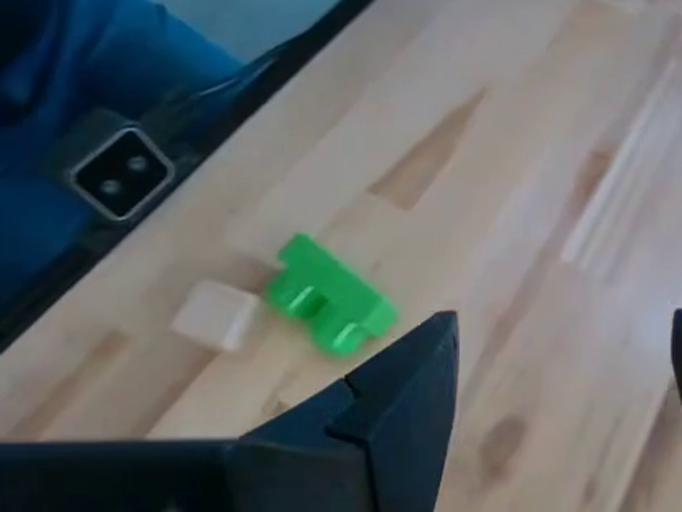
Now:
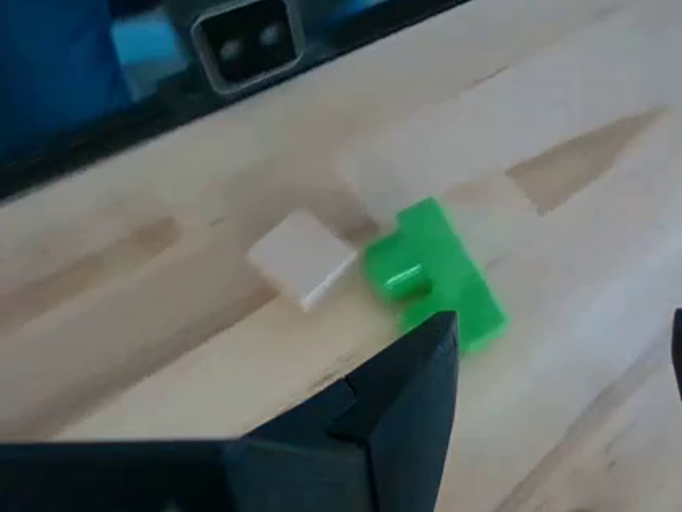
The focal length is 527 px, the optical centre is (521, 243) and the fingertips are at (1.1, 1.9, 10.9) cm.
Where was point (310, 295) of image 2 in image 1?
[228, 338]
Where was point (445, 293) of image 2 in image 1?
[334, 298]
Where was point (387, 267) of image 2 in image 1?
[285, 297]
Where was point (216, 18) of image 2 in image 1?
[86, 168]
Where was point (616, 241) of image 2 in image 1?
[474, 207]
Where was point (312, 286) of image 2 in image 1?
[226, 331]
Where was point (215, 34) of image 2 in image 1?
[89, 180]
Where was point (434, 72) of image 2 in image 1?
[288, 137]
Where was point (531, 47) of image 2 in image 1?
[361, 87]
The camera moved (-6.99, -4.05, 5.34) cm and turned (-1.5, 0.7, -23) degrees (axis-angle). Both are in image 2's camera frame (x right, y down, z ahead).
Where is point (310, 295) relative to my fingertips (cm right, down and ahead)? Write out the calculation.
Match in image 1: (228, 338)
Lens distortion: small
Corrected for the turn = (228, 338) rotated by (1.5, -0.7, 23) degrees = (209, 201)
Parallax in x = 209 - 310 = -101 px
Pixels from centre = 209 - 521 = -312 px
Depth = (focal length * move right - pixels from centre * move ahead) / parallax = (527 * (-6.99) - (-312) * 5.34) / (-101) = (-3683.73 - (-1666.08)) / (-101) = -2017.65 / (-101) = 20.0 cm
Right of the camera = (x - centre x) * depth / focal length = (310 - 521) * 20.0 / 527 = -8.0 cm
Down from the camera = (y - centre y) * depth / focal length = (295 - 243) * 20.0 / 527 = 2.0 cm
Offset = (right, down, depth) - fingertips = (-8.0, 2.0, 20.0) - (1.1, 1.9, 10.9) = (-9.1, 0.1, 9.1) cm
Is that point where the fingertips would close? no
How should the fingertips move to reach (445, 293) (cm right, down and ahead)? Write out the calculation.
Match in image 1: (334, 298)
Lens distortion: small
Corrected for the turn = (334, 298) rotated by (1.5, -0.7, 23) degrees = (323, 206)
Parallax in x = 323 - 445 = -122 px
Pixels from centre = 323 - 521 = -198 px
Depth = (focal length * move right - pixels from centre * move ahead) / parallax = (527 * (-6.99) - (-198) * 5.34) / (-122) = (-3683.73 - (-1057.32)) / (-122) = -2626.41 / (-122) = 21.5 cm
Right of the camera = (x - centre x) * depth / focal length = (445 - 521) * 21.5 / 527 = -3.1 cm
Down from the camera = (y - centre y) * depth / focal length = (293 - 243) * 21.5 / 527 = 2.0 cm
Offset = (right, down, depth) - fingertips = (-3.1, 2.0, 21.5) - (1.1, 1.9, 10.9) = (-4.2, 0.1, 10.6) cm
Is that point where the fingertips would close? no
